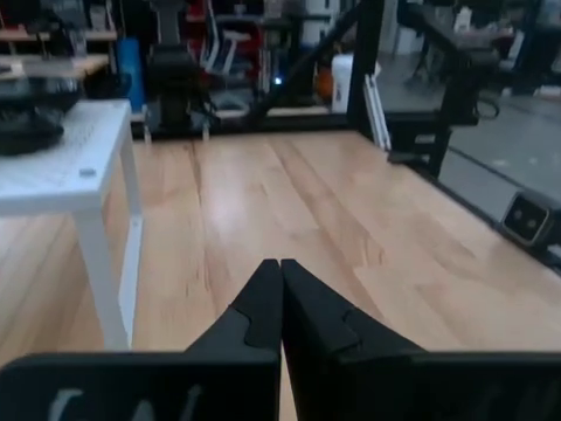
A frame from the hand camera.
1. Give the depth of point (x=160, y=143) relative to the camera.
67.3 cm
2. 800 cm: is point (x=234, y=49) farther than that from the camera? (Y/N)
N
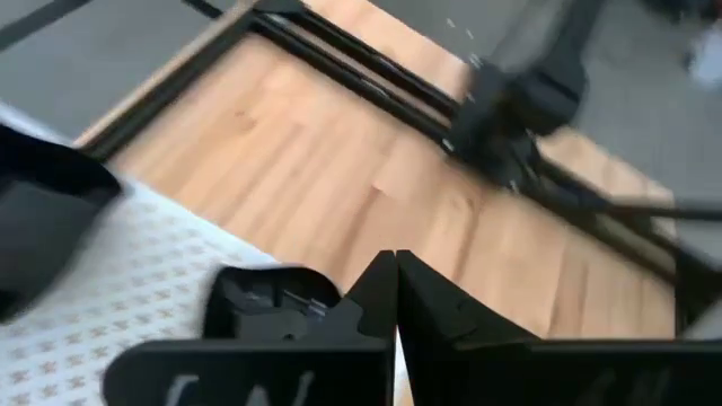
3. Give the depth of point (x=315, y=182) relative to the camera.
42.9 cm
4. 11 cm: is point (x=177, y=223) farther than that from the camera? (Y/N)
Y
